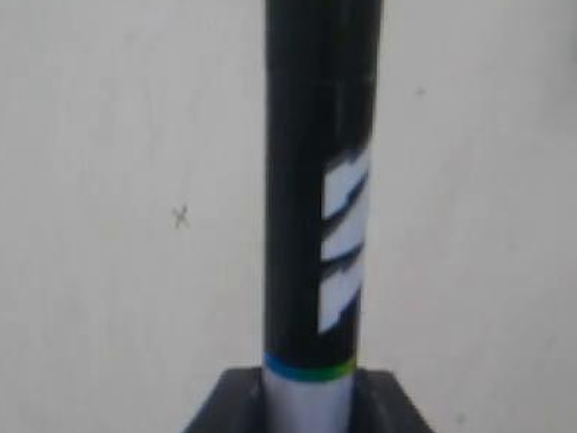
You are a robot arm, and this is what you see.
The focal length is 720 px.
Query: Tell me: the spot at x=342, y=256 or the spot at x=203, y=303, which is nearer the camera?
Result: spot at x=342, y=256
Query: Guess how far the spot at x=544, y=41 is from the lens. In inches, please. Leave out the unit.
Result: 9.4
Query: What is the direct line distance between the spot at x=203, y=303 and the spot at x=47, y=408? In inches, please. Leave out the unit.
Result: 3.6
